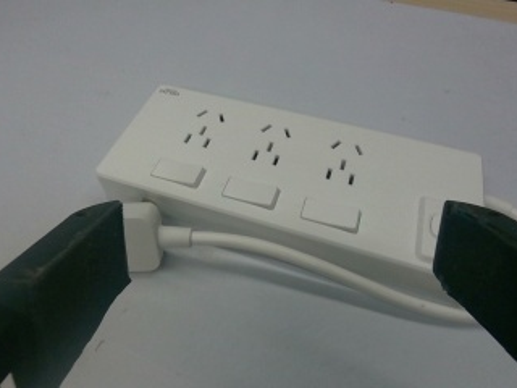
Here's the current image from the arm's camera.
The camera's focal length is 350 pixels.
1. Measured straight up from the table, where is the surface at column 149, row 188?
2.4 centimeters.
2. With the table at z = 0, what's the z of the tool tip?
8.5 centimeters.
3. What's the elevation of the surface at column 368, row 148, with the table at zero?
2.4 centimeters.
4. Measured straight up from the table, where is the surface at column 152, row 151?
2.4 centimeters.
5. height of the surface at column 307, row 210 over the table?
2.5 centimeters.
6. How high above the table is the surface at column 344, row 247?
2.3 centimeters.
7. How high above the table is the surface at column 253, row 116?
2.4 centimeters.
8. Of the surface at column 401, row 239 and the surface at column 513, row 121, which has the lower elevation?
The surface at column 513, row 121.
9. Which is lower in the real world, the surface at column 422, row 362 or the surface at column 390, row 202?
The surface at column 422, row 362.
